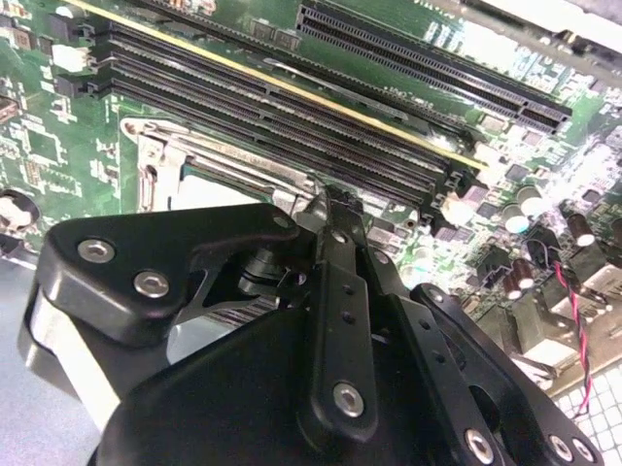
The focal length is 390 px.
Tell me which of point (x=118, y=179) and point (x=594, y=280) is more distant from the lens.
Point (x=118, y=179) is the farther one.
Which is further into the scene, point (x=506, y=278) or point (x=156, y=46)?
It would be point (x=506, y=278).
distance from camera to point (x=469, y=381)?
It's 9.8 cm away.
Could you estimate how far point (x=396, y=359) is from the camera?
It's about 8.7 cm away.
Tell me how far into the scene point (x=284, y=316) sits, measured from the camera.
Estimated at 8.4 cm.
